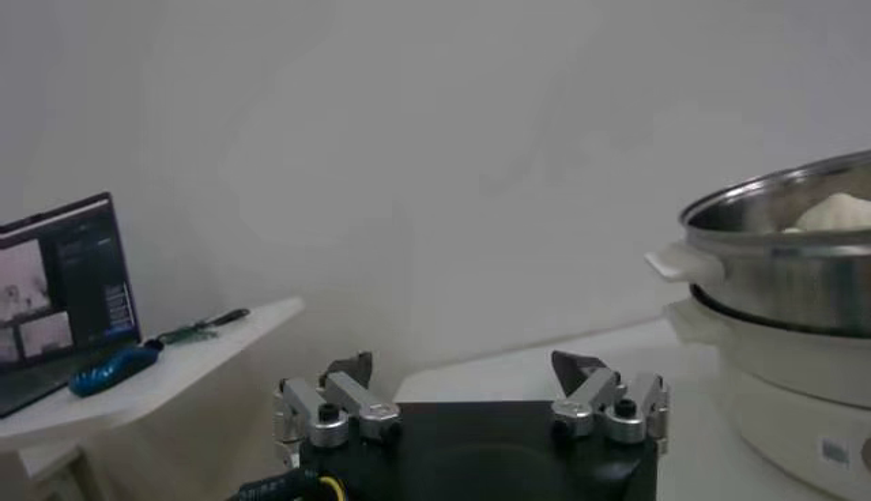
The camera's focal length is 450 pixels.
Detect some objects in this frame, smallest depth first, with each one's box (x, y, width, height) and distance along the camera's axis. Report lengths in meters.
white electric steamer pot: [645, 152, 226, 349], 0.314 m
stainless steel steamer basket: [646, 151, 225, 187], 0.333 m
blue computer mouse: [68, 342, 95, 56], 0.522 m
black laptop: [0, 193, 140, 225], 0.741 m

